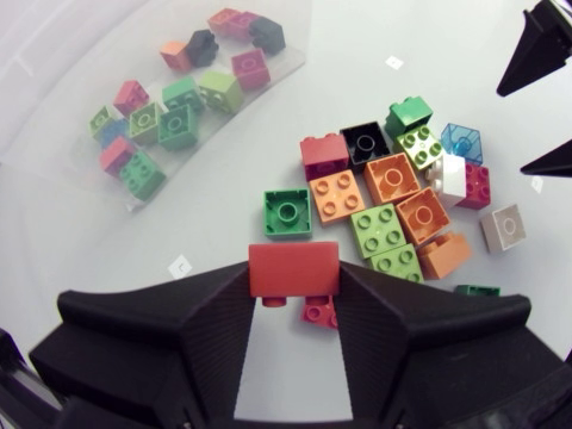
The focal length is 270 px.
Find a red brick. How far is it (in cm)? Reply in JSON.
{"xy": [294, 268], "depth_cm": 9.6}
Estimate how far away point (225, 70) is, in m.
0.181
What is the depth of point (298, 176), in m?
0.214
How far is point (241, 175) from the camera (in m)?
0.219
